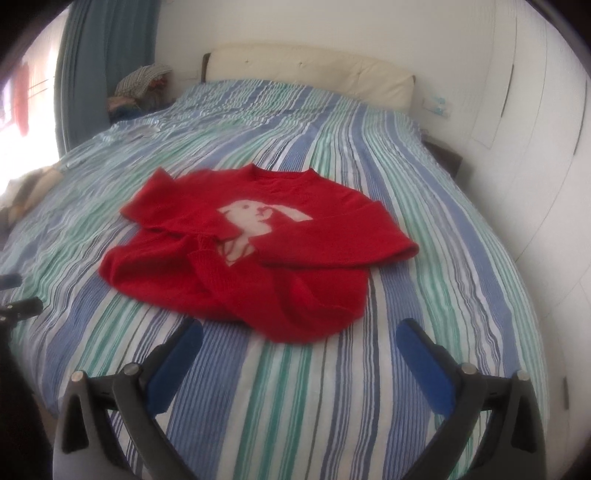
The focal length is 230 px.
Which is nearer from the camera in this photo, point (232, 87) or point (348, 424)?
point (348, 424)

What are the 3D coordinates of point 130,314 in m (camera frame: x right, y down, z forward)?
(-0.198, 0.072, 0.208)

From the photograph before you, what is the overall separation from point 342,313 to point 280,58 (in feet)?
5.786

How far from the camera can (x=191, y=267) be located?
24.9 centimetres

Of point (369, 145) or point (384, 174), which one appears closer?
point (384, 174)

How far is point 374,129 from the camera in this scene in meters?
1.013

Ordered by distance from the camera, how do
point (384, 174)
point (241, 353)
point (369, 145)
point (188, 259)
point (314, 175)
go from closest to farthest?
point (241, 353)
point (188, 259)
point (314, 175)
point (384, 174)
point (369, 145)

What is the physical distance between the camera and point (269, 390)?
18.3cm

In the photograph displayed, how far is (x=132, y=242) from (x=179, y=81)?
2.229 m

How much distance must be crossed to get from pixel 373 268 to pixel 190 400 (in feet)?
0.922

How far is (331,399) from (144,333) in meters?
0.206

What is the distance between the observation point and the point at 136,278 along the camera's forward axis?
0.240 meters

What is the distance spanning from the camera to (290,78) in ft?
4.138

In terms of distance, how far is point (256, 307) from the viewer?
21.8 cm

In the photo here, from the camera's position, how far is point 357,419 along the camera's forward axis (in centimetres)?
16.6

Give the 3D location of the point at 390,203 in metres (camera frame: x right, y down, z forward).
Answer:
(0.193, -0.104, 0.436)

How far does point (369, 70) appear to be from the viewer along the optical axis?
114.1 centimetres

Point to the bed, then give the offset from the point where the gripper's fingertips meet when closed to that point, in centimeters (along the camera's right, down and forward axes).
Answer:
[369, 369], offset (7.4, 8.4, 7.6)
